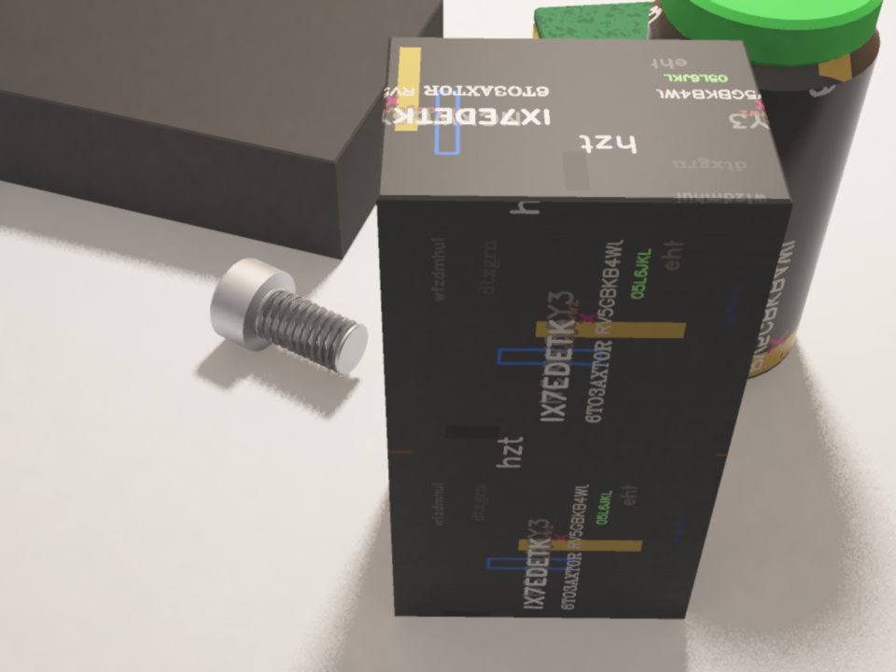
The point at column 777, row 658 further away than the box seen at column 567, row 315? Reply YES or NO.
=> YES.
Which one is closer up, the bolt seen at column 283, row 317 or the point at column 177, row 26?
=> The bolt seen at column 283, row 317.
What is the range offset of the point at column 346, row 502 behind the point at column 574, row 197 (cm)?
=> 14.5 centimeters.
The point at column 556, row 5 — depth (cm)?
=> 63.0 centimeters.
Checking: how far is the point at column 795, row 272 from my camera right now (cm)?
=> 40.6 centimeters.
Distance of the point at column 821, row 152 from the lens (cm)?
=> 37.0 centimeters.
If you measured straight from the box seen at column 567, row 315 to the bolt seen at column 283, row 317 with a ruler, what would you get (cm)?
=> 17.3 centimeters.
